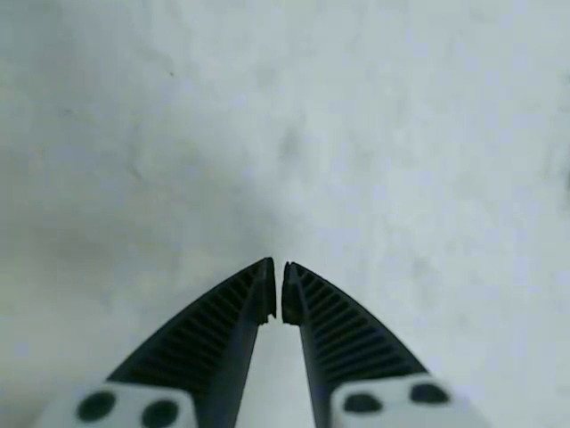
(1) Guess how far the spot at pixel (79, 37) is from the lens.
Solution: It's roughly 11.2 cm from the lens.
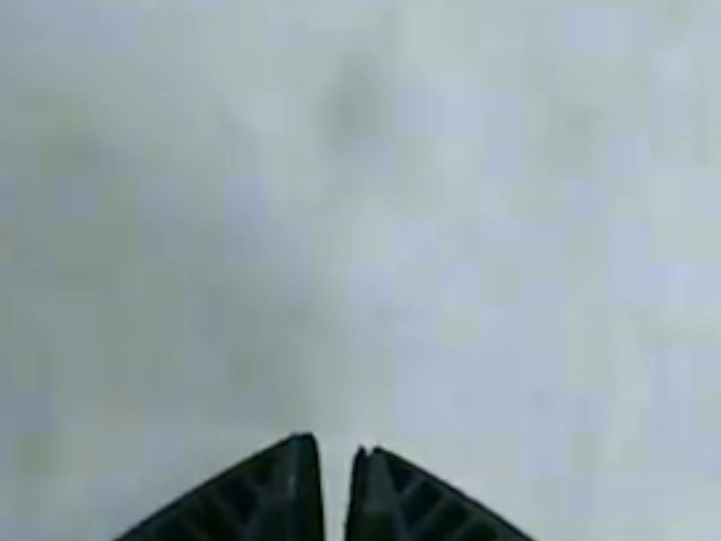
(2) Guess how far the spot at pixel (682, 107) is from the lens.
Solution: It's roughly 12.3 cm from the lens.
